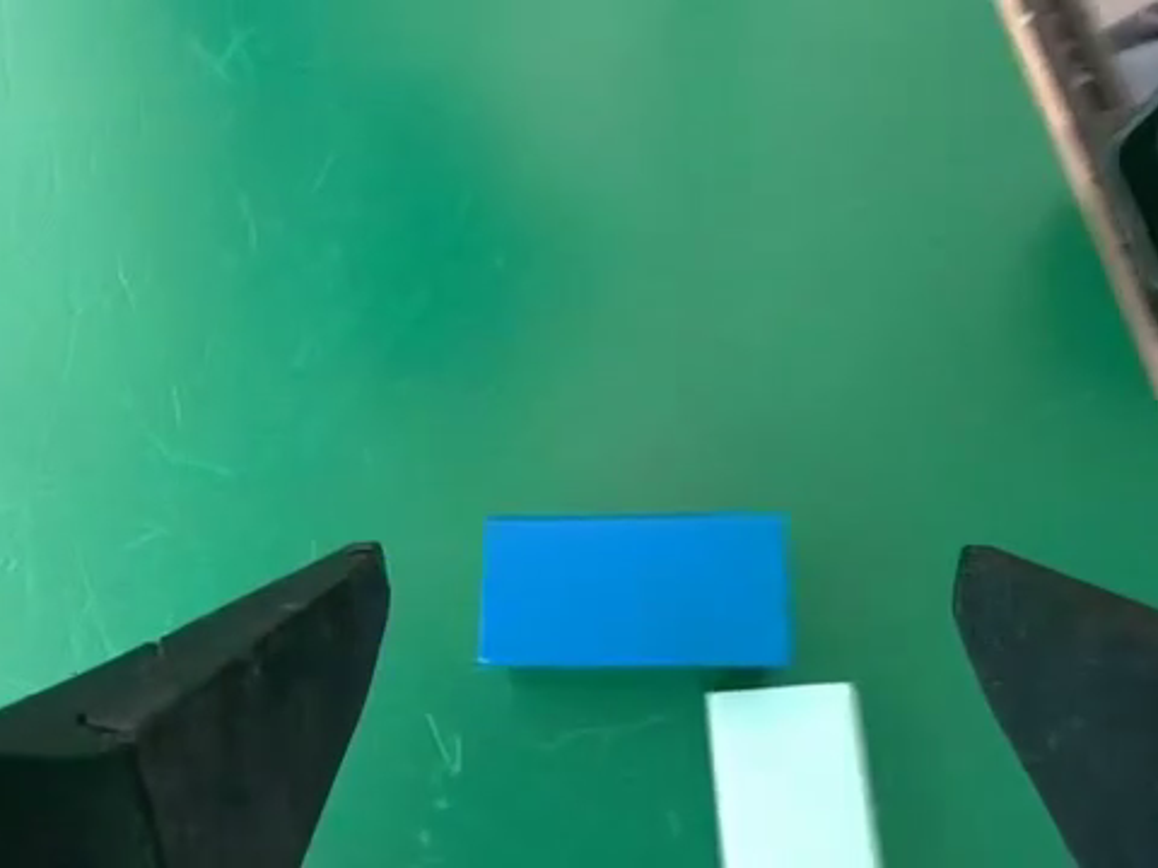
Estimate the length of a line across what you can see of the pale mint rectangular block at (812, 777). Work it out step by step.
Actual size ≈ 2.9 cm
Opposite edges: (715, 788), (866, 772)
Apparent size = sqrt((866 - 715)^2 + (788 - 772)^2) = 152 px
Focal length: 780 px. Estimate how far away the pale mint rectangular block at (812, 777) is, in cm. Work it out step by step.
Depth = focal length * actual size / apparent size = 780 * 2.9 / 152 = 14.9 cm
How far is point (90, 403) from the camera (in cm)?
19.4
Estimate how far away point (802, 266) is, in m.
0.195
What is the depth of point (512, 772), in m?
0.166
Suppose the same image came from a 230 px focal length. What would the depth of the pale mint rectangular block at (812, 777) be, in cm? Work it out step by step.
Depth = focal length * actual size / apparent size = 230 * 2.9 / 152 = 4.4 cm
